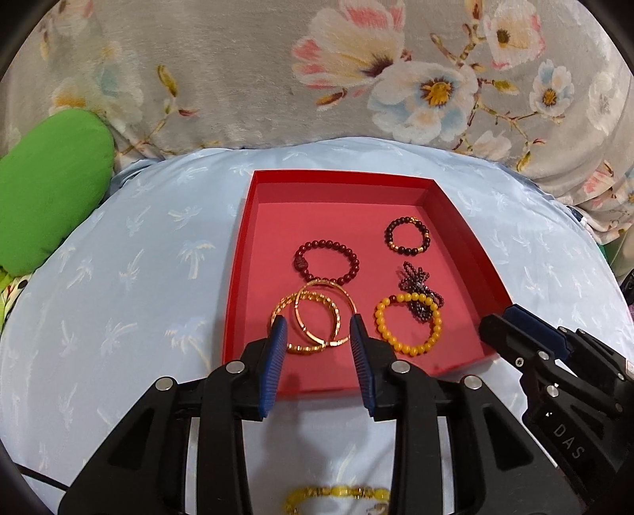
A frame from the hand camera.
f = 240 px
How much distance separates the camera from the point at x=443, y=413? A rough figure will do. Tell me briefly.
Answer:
Roughly 63mm from the viewpoint.
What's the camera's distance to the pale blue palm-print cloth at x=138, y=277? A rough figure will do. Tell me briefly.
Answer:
213mm or so.
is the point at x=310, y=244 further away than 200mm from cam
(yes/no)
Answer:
Yes
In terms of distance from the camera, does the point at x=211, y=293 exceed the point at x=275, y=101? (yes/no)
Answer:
No
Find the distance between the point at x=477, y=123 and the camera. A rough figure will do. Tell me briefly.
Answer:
About 380mm from the camera.
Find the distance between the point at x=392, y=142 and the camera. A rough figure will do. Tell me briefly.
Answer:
I'd say 419mm.
